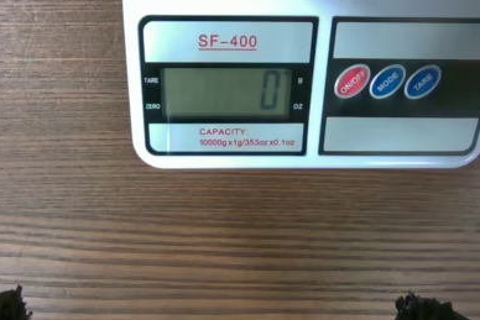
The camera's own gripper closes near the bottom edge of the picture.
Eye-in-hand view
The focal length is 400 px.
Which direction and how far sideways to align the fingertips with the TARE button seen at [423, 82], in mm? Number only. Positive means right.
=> 82
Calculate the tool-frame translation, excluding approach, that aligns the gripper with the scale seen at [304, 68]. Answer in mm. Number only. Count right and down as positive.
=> [33, -40]
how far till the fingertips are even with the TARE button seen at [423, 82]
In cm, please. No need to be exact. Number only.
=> 9
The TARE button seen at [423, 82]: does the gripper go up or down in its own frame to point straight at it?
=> up
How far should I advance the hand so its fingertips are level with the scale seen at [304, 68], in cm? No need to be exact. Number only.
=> 9
